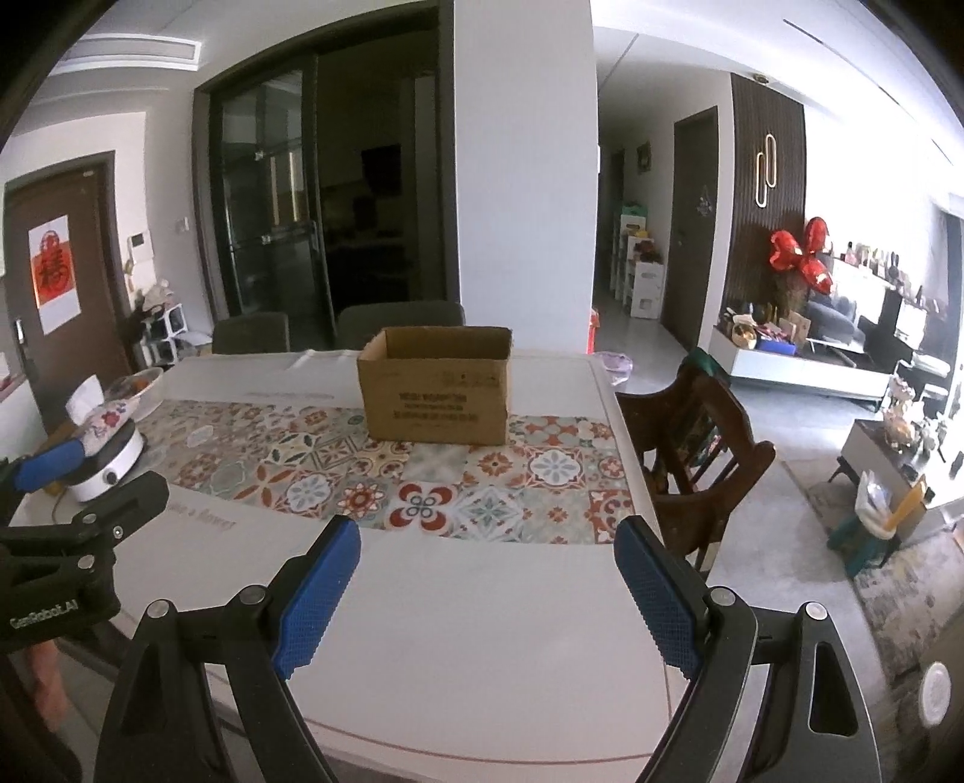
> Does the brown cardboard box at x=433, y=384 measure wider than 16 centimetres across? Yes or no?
Yes
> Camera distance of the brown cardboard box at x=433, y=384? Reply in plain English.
The camera sees the brown cardboard box at x=433, y=384 at a depth of 54.0 centimetres.
